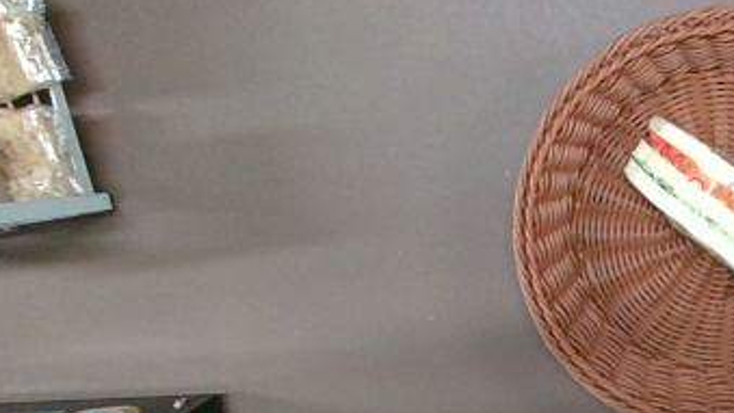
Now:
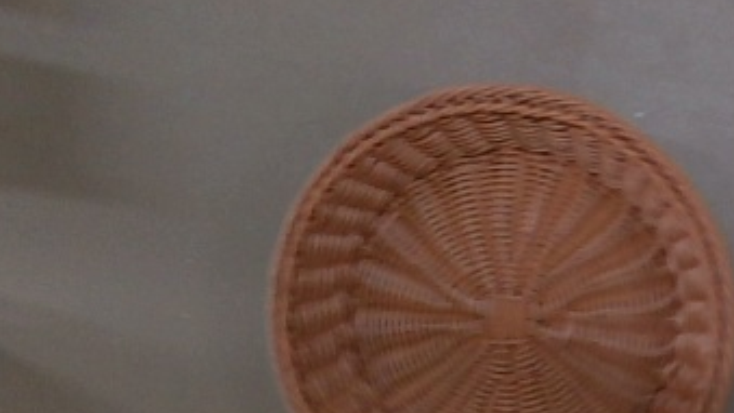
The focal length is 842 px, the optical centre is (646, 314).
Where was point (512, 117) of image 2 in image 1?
[688, 42]
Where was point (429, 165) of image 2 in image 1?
[614, 112]
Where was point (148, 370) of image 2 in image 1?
[412, 377]
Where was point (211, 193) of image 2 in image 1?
[420, 202]
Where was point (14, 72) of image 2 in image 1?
[215, 150]
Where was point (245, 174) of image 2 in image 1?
[445, 174]
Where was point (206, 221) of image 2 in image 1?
[424, 228]
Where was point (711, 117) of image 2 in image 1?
out of view
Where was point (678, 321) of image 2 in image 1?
out of view
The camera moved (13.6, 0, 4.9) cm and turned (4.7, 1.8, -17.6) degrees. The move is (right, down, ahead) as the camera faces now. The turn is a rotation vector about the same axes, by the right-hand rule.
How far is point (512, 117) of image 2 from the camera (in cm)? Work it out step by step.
Same point in image 1: (688, 42)
Lens distortion: small
Corrected for the turn = (688, 42) rotated by (-4.7, -1.8, 17.6) degrees = (729, 137)
Parallax in x = 729 - 512 = 217 px
Pixels from centre = 729 - 646 = 83 px
Depth = (focal length × move right - pixels from centre × move ahead) / parallax = (842 × 13.6 - 83 × 4.9) / 217 = (11451.2 - 406.7) / 217 = 11044.5 / 217 = 50.9 cm
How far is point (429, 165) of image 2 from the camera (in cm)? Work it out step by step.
Same point in image 1: (614, 112)
Lens distortion: small
Corrected for the turn = (614, 112) rotated by (-4.7, -1.8, 17.6) degrees = (640, 178)
Parallax in x = 640 - 429 = 211 px
Pixels from centre = 640 - 646 = -6 px
Depth = (focal length × move right - pixels from centre × move ahead) / parallax = (842 × 13.6 - (-6) × 4.9) / 211 = (11451.2 - (-29.4)) / 211 = 11480.6 / 211 = 54.4 cm
